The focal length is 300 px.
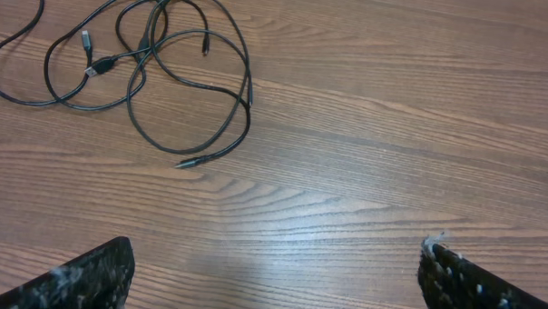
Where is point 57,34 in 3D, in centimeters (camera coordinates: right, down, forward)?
(-33.2, -18.3, 45.3)

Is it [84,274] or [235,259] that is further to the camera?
[235,259]

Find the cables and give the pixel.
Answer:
(137,57)

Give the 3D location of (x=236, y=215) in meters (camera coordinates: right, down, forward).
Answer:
(-0.048, 0.078, 0.376)

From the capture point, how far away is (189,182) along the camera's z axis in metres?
0.387

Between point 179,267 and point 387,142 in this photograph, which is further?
point 387,142

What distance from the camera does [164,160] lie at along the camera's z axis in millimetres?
395

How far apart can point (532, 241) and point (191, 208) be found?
0.458 metres

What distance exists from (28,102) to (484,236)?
644 millimetres

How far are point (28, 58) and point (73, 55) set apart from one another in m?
0.060

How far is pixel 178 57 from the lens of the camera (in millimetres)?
455

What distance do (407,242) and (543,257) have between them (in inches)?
7.38

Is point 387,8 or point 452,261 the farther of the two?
point 387,8

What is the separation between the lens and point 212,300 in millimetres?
340

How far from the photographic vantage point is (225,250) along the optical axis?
36.1cm

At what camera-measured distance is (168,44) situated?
1.518 feet

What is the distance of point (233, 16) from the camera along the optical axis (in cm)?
49.2

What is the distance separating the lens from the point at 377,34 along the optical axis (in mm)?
501
